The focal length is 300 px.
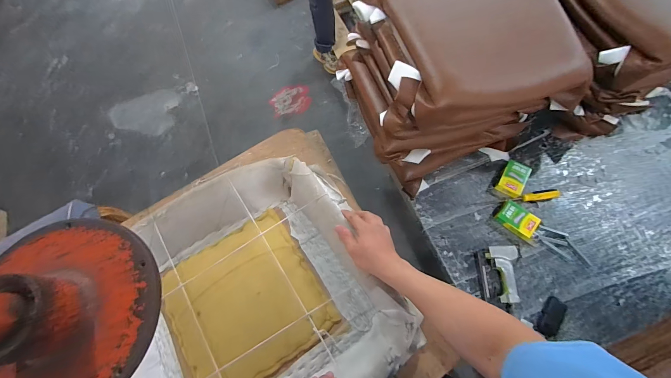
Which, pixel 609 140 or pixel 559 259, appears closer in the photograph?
pixel 559 259

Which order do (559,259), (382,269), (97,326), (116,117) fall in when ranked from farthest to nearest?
(116,117) → (559,259) → (382,269) → (97,326)

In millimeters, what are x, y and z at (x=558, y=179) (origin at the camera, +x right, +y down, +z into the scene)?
(748, -32, 999)

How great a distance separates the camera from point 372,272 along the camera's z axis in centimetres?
55.9

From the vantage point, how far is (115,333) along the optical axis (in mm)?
214

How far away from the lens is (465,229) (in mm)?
963

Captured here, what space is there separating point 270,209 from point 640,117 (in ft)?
4.33

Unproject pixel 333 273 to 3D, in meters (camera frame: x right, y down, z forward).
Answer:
(-0.004, 0.184, 0.654)

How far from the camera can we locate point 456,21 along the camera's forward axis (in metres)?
0.88

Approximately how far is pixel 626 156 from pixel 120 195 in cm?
249.2

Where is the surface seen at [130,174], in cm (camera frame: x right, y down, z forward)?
(-131.2, -9.3, 191.2)

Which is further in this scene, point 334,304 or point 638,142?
point 638,142

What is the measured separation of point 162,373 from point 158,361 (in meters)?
0.02

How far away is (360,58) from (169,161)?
1.51 meters

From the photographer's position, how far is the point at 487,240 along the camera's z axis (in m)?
0.95

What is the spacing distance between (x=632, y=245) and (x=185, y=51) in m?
2.77

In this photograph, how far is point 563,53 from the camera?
0.78 m

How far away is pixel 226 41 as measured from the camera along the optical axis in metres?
2.31

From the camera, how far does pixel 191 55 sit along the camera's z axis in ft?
7.51

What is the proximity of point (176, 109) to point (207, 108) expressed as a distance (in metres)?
0.24

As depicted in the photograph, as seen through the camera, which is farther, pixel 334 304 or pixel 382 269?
pixel 334 304

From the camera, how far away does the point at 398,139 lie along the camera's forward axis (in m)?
0.88

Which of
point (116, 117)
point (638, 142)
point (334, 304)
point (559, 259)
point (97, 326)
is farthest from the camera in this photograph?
point (116, 117)
